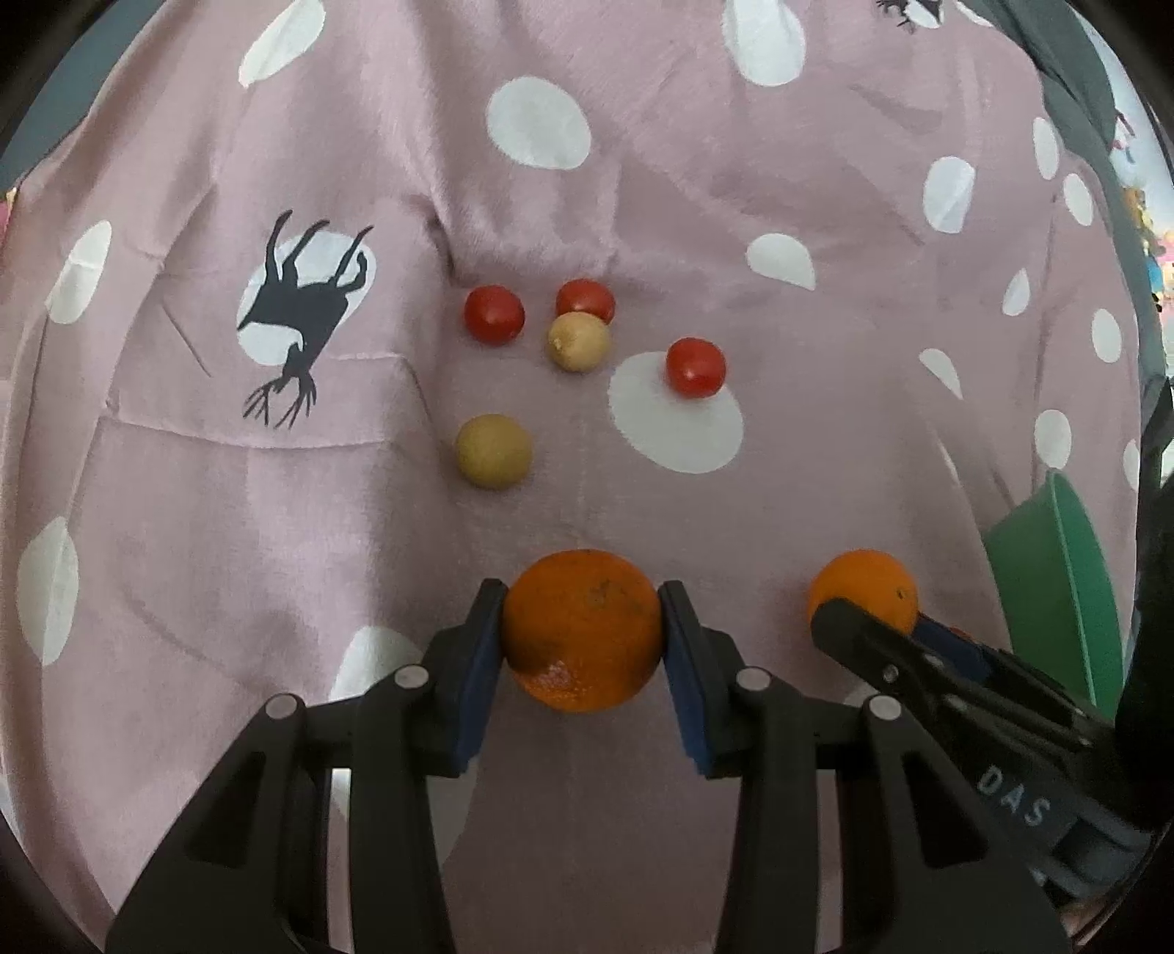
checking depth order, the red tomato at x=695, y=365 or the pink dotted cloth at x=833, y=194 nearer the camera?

the red tomato

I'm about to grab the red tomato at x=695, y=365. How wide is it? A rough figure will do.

around 28mm

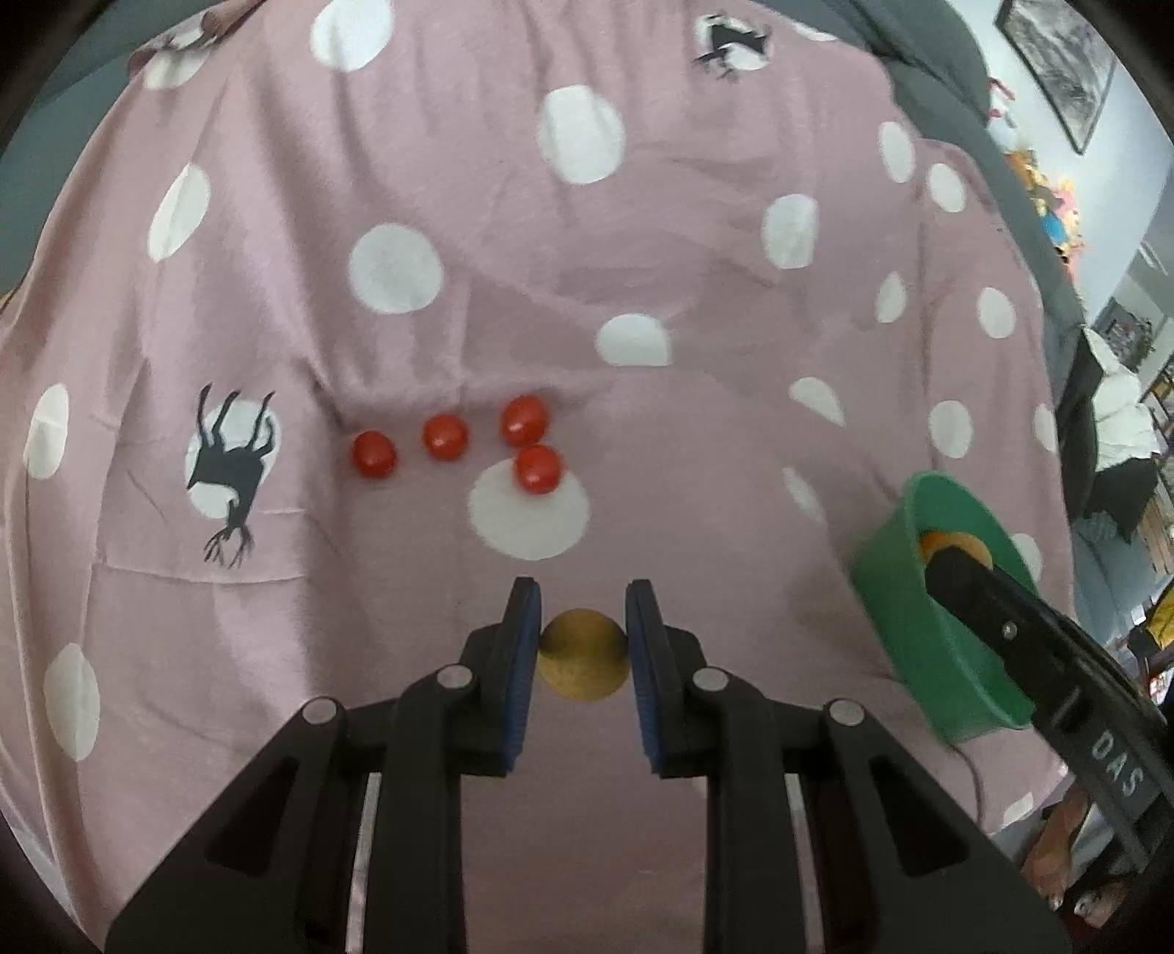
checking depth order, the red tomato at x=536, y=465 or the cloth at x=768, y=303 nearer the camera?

the red tomato

